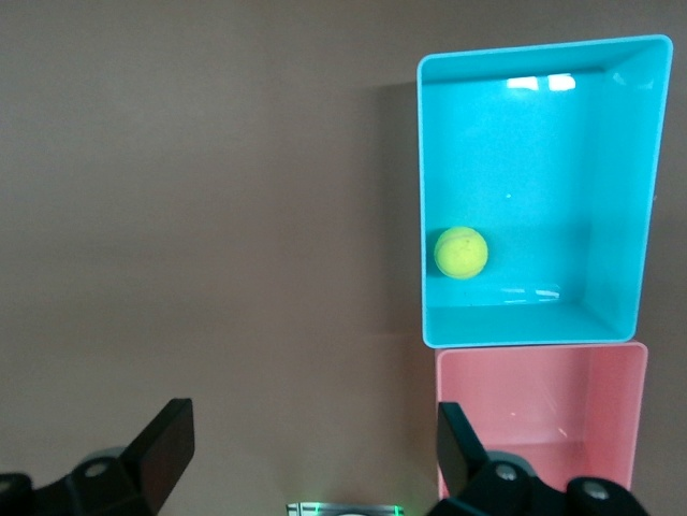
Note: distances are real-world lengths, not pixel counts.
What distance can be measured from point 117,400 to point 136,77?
0.490 m

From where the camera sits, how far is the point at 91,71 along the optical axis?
53.5cm

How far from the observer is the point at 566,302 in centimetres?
56.8

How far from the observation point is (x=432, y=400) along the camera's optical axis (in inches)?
24.56

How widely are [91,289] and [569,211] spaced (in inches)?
26.92

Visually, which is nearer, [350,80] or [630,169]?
[630,169]

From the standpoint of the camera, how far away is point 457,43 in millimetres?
496

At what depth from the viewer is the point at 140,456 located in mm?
113

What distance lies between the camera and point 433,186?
542 mm

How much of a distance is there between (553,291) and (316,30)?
1.508 feet

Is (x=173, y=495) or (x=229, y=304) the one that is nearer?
(x=229, y=304)

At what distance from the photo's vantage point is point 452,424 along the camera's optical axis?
0.130m

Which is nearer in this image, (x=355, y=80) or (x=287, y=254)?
(x=355, y=80)

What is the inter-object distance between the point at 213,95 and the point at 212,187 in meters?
0.119

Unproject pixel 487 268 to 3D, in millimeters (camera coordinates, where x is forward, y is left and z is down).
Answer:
(566, -193, 12)

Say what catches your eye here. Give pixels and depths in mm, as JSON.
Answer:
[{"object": "blue bin", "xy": [644, 192], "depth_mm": 434}]

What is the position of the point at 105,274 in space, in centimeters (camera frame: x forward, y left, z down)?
(60.9, 35.5, 2.2)

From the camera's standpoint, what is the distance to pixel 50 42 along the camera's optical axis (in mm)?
529
